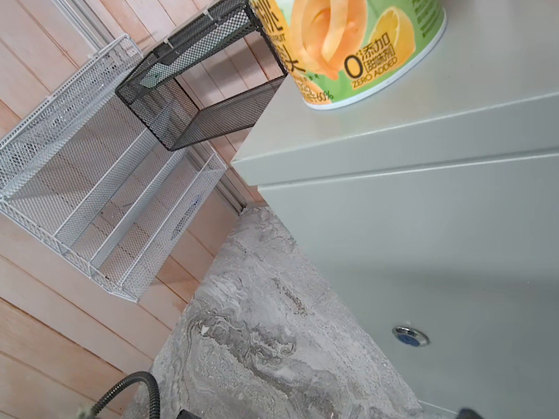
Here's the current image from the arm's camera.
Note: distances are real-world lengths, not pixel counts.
Prompt: Work out how far the spot at pixel (x=2, y=91) is from the spot at pixel (x=269, y=372). A rough figure will do.
Response: 62 cm

Prompt: Work out how far the spot at pixel (x=403, y=202) is from the spot at pixel (x=247, y=19). A rough figure will do.
Response: 30 cm

Prompt: Work out how far the spot at pixel (x=115, y=354) is from the spot at pixel (x=405, y=225). A rough figure will do.
Response: 73 cm

Prompt: So how far away from us is the spot at pixel (x=403, y=202) in this picture? A rough figure will do.
Response: 16 cm

Prompt: From the camera's point of view, is the spot at pixel (x=487, y=41) more than 20 cm away?
Response: No

Prompt: Find the depth of the spot at pixel (x=2, y=91). A rough figure will do.
Response: 61 cm

Prompt: Need to know the nearer one: the spot at pixel (x=247, y=19) or the spot at pixel (x=115, y=354).
Response: The spot at pixel (x=247, y=19)

